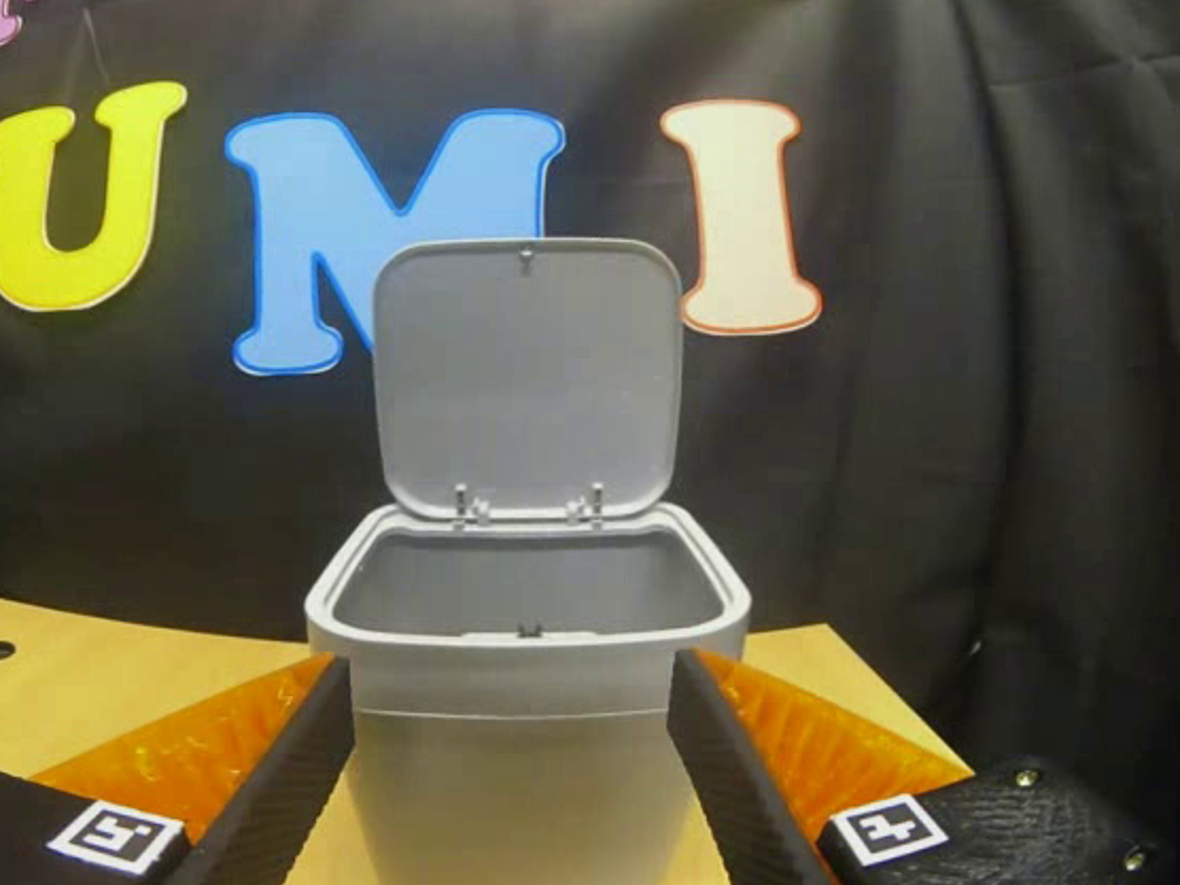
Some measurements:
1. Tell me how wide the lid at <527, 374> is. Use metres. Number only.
0.198
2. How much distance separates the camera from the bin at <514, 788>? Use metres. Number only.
0.257
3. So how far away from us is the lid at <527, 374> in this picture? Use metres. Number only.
0.428
